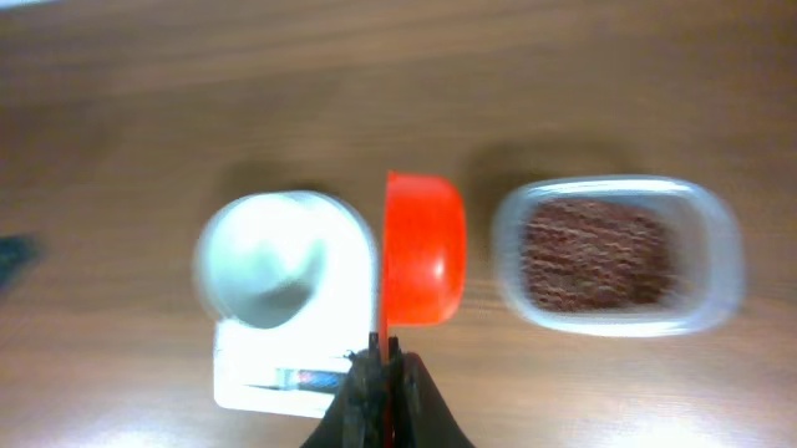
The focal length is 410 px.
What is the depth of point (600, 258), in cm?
33.1
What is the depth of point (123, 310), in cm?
46.9
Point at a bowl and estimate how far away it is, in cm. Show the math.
Position in the image: (701, 303)
Edges: (618, 176), (618, 335)
Span in pixels = 335 - 176 = 159 px
Physical span ~ 12.4 cm
Distance = focal length * physical span / span in pixels = 410 * 12.4 / 159 = 32.0 cm
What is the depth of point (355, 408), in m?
0.07
